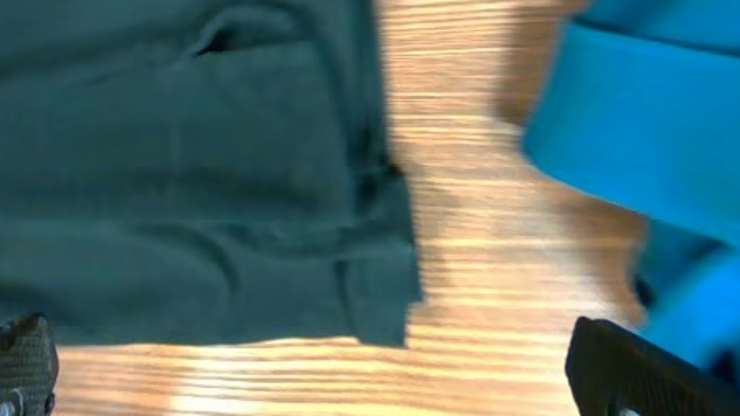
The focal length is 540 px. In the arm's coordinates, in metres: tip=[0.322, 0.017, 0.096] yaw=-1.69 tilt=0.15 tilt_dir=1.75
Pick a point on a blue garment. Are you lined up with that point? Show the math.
Blue garment: at (694, 124)
Spot straight below the gripper: (367, 113)
Offset right in the picture ≈ 0.090 m
Offset up in the picture ≈ 0.014 m, ignoring height (the point only appears below the landing spot because of the viewpoint)
Picture right, in the arm's axes = (cos(yaw), sin(yaw)) = (cos(-1.69), sin(-1.69)) = (-0.119, -0.993)
Picture up, in the arm's axes = (-sin(yaw), cos(yaw)) = (0.993, -0.119)
Move = offset right * picture right + offset up * picture up = 0.090 * (-0.119, -0.993) + 0.014 * (0.993, -0.119) = (0.003, -0.091) m
Target = tip + move = (0.322, 0.017) + (0.003, -0.091) = (0.325, -0.074) m
Length of the move = sqrt(0.003^2 + (-0.091)^2) = 0.091 m
Lined up (within 0.02 m)? 0.091 >= 0.02, so no
